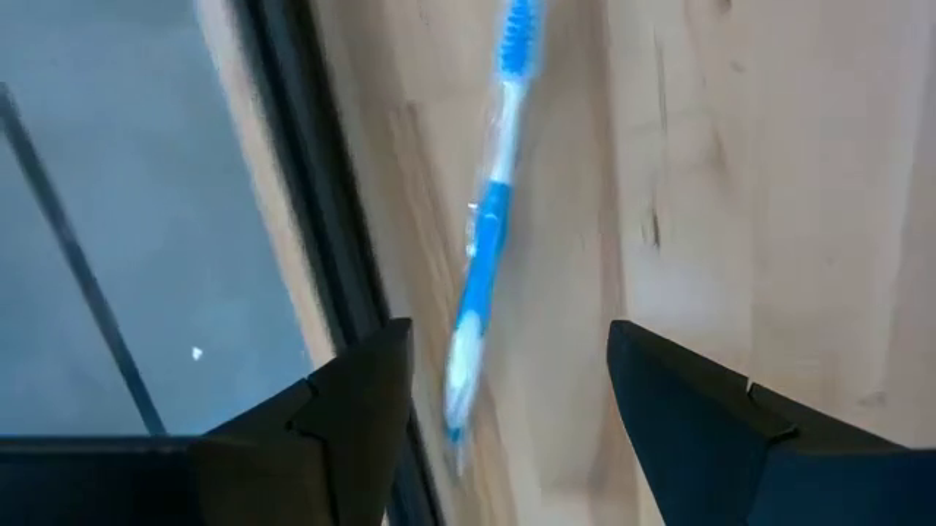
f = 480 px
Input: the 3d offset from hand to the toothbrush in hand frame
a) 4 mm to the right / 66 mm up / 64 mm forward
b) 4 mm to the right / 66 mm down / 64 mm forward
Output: a)
